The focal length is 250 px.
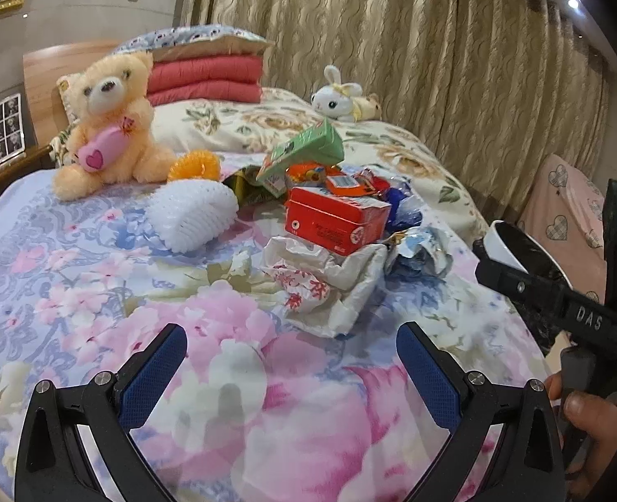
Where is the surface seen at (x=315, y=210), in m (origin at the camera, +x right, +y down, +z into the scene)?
(0.005, -0.025, 0.158)

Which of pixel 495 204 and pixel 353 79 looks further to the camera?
pixel 495 204

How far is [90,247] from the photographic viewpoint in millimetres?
184

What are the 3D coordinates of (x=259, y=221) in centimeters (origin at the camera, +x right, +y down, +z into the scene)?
(-5.3, -3.2, 26.9)

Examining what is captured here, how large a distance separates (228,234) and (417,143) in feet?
2.508

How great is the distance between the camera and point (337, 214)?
0.153 metres

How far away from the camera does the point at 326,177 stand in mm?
205

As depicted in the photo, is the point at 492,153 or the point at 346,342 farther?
the point at 492,153

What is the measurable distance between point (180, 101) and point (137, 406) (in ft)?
2.889

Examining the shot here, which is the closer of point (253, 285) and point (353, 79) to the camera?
point (253, 285)

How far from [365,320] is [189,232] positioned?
156 mm

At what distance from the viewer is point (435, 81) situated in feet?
3.838

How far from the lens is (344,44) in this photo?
1166mm

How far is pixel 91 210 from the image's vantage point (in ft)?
0.760

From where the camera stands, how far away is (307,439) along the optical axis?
110mm

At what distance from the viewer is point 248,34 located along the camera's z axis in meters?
0.638

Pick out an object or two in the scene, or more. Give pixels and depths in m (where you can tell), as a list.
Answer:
- red carton (335, 224): 0.153 m
- white foam fruit net (190, 213)
- teddy bear (108, 119): 0.222 m
- green carton (302, 156): 0.216 m
- floral bedspread (96, 270): 0.165 m
- crumpled white plastic bag (322, 281): 0.150 m

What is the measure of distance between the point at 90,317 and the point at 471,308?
336 mm
